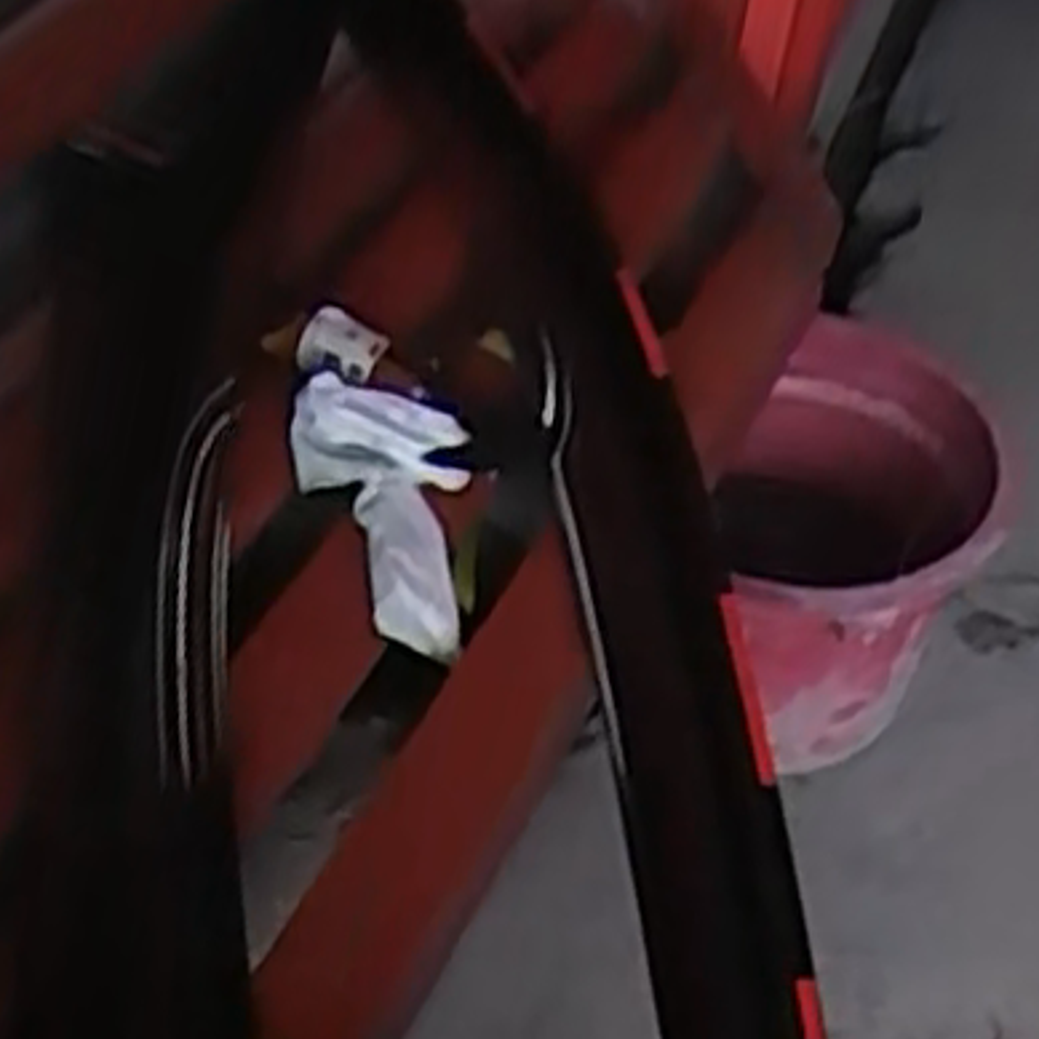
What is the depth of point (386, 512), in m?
0.896
